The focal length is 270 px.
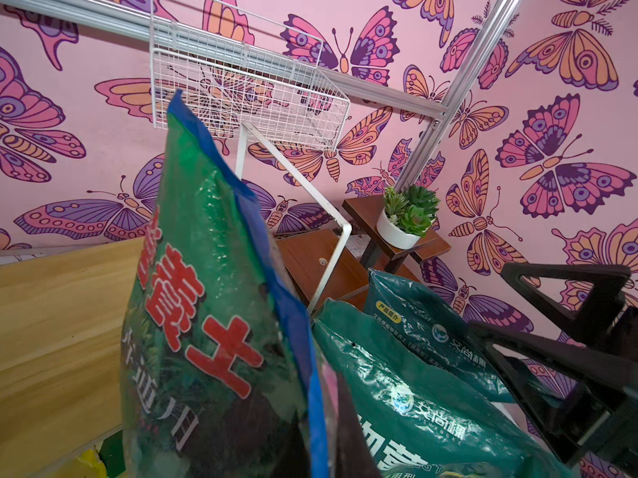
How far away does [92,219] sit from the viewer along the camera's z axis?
0.540 m

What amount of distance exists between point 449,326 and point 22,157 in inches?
25.99

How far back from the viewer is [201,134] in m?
0.095

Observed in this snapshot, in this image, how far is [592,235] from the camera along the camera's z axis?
492mm

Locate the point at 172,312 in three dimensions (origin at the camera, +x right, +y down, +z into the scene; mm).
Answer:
(-55, 26, 104)

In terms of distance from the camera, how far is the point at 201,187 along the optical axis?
0.304ft

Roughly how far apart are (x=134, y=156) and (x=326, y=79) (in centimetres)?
37.8

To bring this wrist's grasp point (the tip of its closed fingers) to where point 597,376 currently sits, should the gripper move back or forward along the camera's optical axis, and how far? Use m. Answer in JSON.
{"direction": "forward", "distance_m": 0.028}

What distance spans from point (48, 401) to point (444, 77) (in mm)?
854

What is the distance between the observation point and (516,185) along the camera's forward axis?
1.951 ft

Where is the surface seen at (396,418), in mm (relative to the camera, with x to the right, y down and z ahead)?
(61, 132, 210)

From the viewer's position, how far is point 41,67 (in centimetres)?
38.1

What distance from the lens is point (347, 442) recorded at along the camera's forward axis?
65 millimetres

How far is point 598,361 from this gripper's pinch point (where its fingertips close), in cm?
14.1

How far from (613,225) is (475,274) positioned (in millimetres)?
275

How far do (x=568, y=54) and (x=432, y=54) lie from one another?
0.257 meters

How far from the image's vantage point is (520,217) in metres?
0.593

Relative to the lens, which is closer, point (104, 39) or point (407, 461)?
point (407, 461)

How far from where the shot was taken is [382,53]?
57.0 centimetres

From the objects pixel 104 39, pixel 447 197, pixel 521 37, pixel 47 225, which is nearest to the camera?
pixel 104 39

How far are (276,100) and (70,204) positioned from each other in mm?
424

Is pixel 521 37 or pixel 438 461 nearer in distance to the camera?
pixel 438 461

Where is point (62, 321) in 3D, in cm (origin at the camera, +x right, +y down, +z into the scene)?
(-24.0, 7.3, 26.0)

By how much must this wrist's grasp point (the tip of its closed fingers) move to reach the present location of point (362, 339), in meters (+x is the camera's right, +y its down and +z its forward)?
(0.032, 0.029, 0.125)

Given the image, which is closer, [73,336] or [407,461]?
[407,461]

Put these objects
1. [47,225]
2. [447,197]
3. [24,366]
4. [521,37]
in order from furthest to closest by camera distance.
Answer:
[447,197], [521,37], [47,225], [24,366]

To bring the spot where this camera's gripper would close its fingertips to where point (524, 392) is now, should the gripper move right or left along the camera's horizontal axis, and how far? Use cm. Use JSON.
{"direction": "right", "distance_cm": 11.6}
